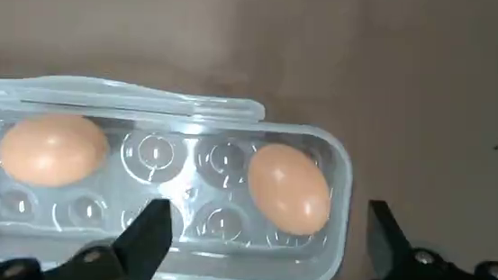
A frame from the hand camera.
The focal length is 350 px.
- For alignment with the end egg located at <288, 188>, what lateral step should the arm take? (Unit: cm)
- It comes to 0.7 cm to the right.
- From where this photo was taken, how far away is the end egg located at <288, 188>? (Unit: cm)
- It's about 19.3 cm away.
